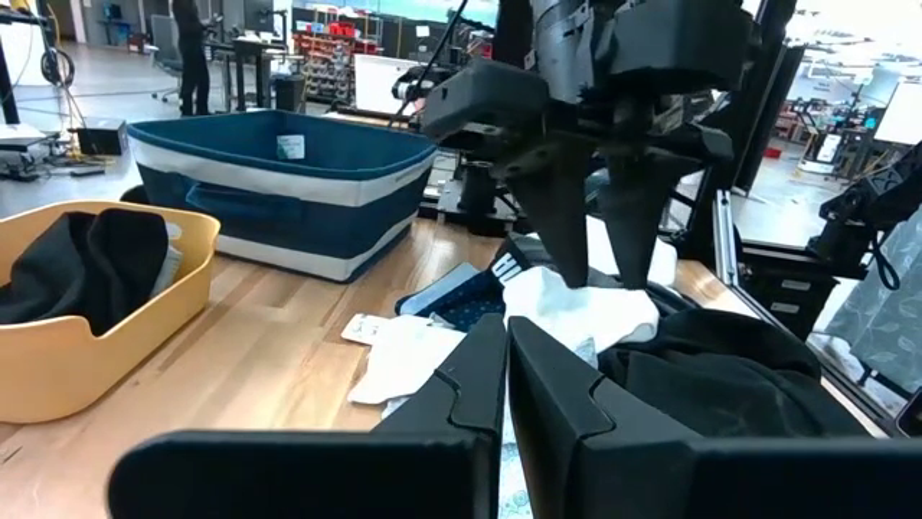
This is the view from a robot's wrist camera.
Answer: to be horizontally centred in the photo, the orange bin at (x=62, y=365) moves right.
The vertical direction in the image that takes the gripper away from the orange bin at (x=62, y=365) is up.
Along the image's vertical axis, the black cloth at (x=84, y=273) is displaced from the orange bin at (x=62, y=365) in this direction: up.
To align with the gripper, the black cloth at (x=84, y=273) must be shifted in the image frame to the right.
